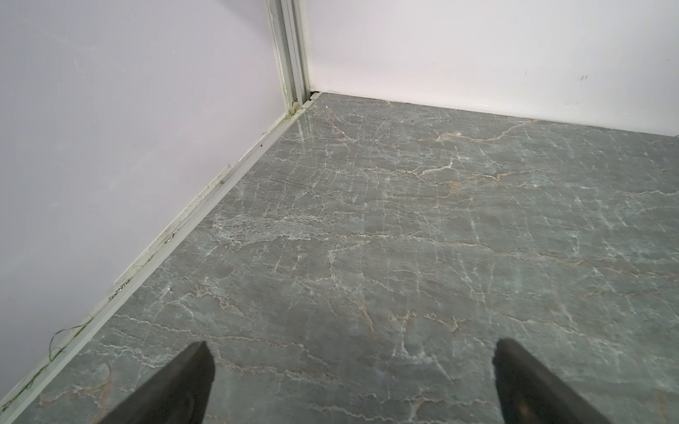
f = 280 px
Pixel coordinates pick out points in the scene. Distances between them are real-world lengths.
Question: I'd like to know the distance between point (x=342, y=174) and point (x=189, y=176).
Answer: 173 mm

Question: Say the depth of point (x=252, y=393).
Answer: 180 mm

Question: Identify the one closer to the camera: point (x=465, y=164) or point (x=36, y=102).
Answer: Point (x=36, y=102)

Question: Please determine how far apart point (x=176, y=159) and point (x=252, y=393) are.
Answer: 234 mm

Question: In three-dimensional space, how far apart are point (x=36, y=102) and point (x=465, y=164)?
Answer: 362 mm

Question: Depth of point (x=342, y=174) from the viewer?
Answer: 312 mm

